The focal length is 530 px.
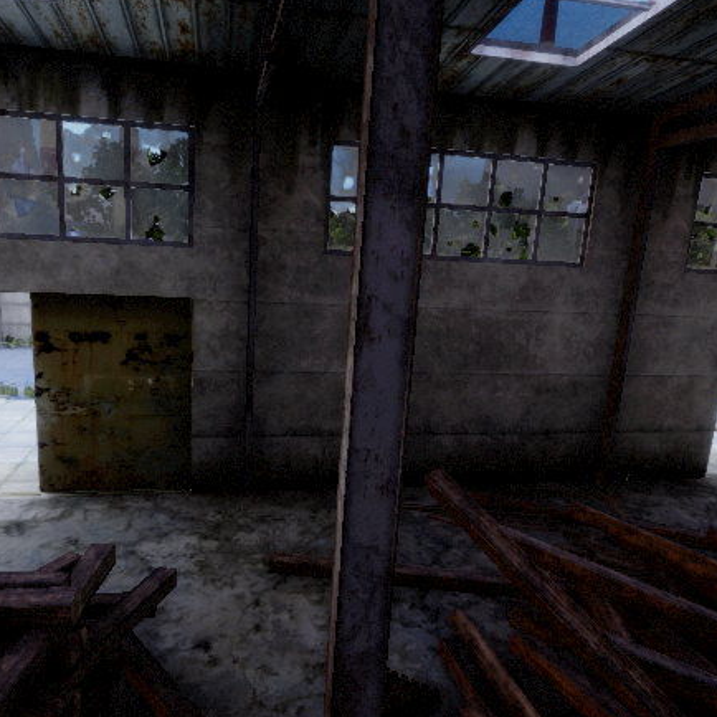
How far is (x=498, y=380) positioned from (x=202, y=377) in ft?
20.2

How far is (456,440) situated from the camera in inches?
456

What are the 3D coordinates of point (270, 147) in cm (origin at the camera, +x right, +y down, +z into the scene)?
(-162, -381, 939)

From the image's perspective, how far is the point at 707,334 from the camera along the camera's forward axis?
12.7m

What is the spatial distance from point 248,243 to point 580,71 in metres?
6.37

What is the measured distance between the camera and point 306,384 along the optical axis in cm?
1046

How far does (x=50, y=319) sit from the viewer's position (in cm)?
917

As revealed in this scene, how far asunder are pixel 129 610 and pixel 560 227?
106 feet

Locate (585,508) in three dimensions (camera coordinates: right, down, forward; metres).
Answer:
(3.46, 2.30, 8.56)

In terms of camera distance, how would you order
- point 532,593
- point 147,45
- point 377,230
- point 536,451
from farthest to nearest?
1. point 536,451
2. point 147,45
3. point 532,593
4. point 377,230

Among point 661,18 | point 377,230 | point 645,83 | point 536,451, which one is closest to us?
point 377,230

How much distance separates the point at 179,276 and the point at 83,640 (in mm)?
6375

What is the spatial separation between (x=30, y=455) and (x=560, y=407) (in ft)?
39.6

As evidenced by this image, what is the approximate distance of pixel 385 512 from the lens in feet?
7.57

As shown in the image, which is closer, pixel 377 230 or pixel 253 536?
pixel 377 230

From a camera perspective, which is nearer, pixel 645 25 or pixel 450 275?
pixel 645 25

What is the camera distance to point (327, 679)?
2.47 meters

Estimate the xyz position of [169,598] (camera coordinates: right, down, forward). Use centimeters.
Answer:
(-265, 335, 719)

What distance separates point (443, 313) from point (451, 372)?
127 centimetres

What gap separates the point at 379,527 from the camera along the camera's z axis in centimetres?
231

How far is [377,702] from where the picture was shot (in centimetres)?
250

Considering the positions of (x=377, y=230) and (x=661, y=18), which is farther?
(x=661, y=18)

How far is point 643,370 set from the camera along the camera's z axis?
1244 centimetres
